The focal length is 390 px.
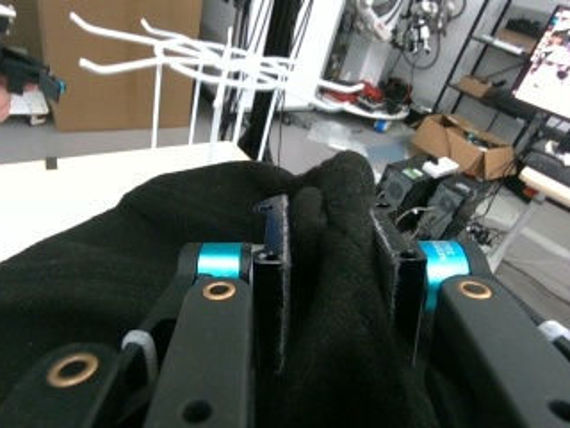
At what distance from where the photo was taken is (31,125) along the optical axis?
2.036 m

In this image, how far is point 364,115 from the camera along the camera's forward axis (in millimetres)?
3054

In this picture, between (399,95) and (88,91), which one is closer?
(88,91)

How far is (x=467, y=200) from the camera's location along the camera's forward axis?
191.6 cm

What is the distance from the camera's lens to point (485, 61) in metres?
3.115

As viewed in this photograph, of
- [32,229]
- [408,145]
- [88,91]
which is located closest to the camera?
[32,229]

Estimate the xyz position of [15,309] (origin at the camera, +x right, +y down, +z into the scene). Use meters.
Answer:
(-0.090, 0.032, 0.127)

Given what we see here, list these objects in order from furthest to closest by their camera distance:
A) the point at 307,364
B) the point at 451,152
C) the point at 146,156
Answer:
the point at 451,152 → the point at 146,156 → the point at 307,364

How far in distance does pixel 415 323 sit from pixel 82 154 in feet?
7.015

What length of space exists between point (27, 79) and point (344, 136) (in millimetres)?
2590

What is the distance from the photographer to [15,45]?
2.318m

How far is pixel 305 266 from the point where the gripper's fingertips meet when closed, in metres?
0.009

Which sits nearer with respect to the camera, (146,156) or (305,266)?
(305,266)

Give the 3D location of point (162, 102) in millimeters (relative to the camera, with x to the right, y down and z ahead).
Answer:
(-709, -647, 2239)

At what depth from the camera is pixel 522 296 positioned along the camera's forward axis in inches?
75.39

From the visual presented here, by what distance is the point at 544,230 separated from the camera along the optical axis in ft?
8.355

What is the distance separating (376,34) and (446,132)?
2.957 feet

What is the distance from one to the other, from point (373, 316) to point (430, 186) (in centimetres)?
196.6

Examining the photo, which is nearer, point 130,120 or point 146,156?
point 146,156

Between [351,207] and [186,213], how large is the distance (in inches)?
3.24

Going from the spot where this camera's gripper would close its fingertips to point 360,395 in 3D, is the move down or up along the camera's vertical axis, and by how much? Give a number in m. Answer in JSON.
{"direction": "down", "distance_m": 0.034}

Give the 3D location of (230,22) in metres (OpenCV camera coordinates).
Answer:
(-0.326, -1.151, 2.315)

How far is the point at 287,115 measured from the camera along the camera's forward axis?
300.6 centimetres

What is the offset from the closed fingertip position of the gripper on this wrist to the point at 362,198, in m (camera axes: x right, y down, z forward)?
(0.018, -0.011, 0.017)

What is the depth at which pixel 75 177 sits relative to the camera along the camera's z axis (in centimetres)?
77.5

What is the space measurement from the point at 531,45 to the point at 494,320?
345.9 cm

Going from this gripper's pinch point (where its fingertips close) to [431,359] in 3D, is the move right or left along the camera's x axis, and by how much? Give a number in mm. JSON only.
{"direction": "right", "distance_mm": 22}
